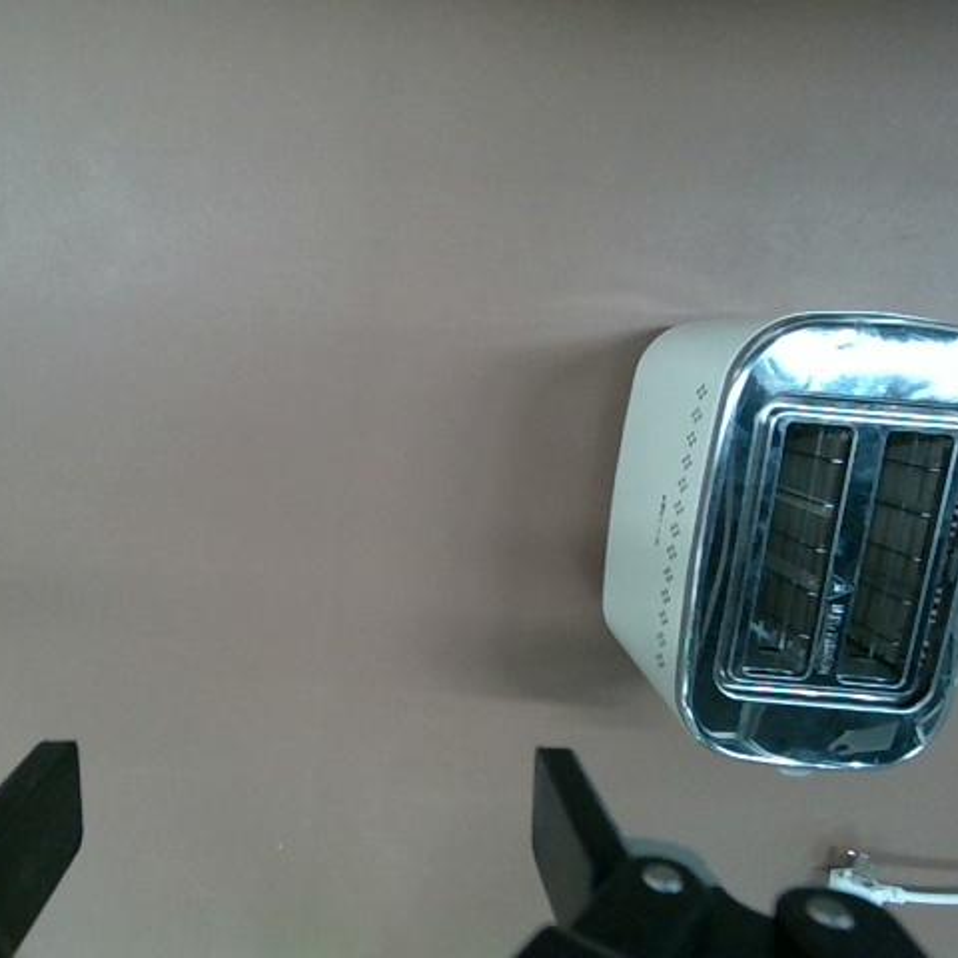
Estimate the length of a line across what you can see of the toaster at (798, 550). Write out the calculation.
Real size ≈ 24.9 cm
Opposite edges: (781, 764), (818, 313)
Size in pixels = sqrt((818 - 781)^2 + (764 - 313)^2) = 453 px
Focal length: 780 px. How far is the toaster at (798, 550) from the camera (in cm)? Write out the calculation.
Distance from the camera = focal length * real size / size in pixels = 780 * 24.9 / 453 = 42.9 cm
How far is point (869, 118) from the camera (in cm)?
53.5
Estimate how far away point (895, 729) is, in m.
0.423
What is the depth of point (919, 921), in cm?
63.7
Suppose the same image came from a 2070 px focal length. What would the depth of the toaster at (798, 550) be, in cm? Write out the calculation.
Distance from the camera = focal length * real size / size in pixels = 2070 * 24.9 / 453 = 113.8 cm
